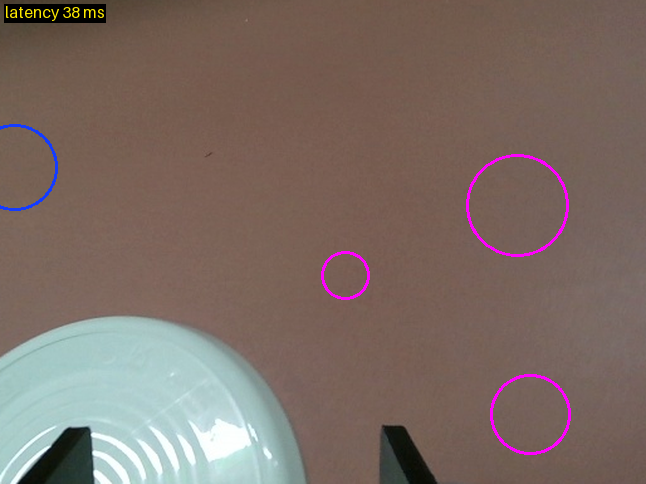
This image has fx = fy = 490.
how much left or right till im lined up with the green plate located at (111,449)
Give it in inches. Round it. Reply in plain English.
Centering the tool tip on the green plate located at (111,449) calls for a sideways translation of 2 inches left.
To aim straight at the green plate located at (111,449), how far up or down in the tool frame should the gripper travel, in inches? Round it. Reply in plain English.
In the gripper frame, the vertical correction needed to align with the green plate located at (111,449) is 1 inch down.
